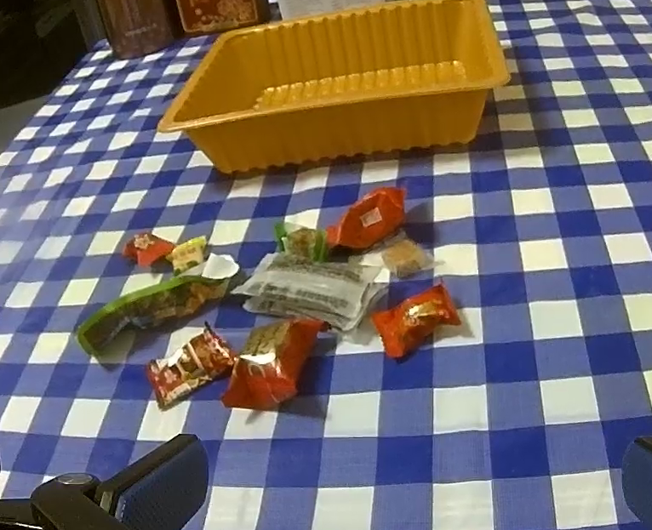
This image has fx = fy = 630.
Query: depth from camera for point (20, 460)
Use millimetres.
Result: 346 millimetres
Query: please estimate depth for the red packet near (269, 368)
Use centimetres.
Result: 32.2 centimetres
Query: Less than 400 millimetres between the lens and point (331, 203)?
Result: no
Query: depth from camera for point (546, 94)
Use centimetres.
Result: 53.5 centimetres
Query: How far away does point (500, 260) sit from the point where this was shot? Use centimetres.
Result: 38.6 centimetres
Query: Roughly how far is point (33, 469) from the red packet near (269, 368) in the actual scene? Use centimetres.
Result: 16.4 centimetres
